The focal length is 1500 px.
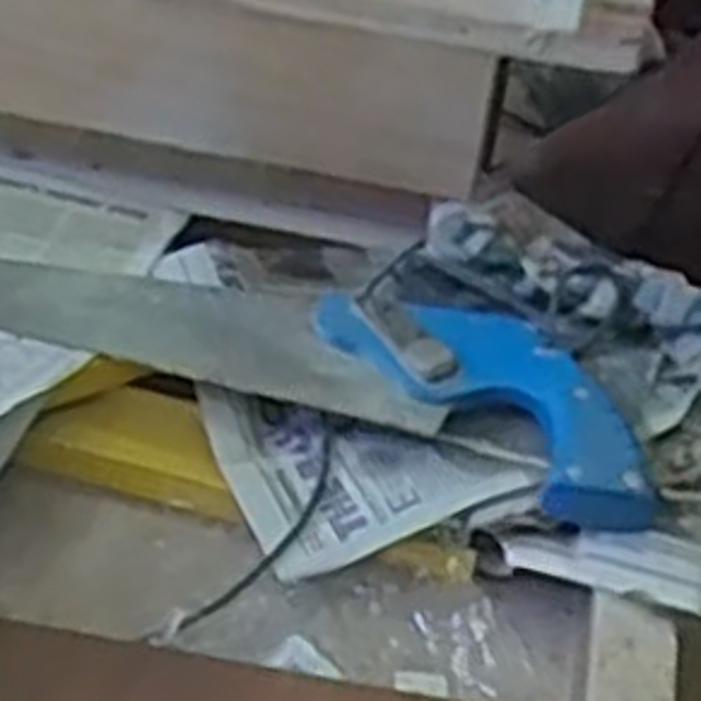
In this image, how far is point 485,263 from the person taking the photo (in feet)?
2.472

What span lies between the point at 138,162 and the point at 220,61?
0.367 ft

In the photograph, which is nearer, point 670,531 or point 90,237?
point 670,531

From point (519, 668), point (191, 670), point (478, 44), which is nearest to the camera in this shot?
point (191, 670)

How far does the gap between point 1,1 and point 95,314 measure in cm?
16.2

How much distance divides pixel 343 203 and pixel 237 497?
20.0 centimetres

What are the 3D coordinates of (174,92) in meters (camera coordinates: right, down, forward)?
(-0.088, -0.129, 0.759)

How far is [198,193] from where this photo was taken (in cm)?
81.5

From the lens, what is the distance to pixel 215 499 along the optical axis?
686 millimetres

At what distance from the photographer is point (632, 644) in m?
0.614

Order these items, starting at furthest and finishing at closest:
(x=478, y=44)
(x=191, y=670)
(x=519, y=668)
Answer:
(x=478, y=44), (x=519, y=668), (x=191, y=670)

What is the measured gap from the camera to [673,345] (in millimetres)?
741

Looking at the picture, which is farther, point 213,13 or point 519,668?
point 213,13

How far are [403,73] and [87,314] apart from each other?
192mm

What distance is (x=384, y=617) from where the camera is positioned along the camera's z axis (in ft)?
2.167

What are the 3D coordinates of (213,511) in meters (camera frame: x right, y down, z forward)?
(-0.063, 0.074, 0.686)

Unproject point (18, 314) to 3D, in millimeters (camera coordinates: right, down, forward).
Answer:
(-163, -18, 733)

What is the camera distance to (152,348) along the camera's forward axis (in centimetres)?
71.4

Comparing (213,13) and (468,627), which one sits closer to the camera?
(468,627)

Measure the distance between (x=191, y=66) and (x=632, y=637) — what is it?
348 millimetres

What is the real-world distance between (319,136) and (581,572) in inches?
10.33

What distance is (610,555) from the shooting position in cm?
64.5

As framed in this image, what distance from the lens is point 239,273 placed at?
2.538ft
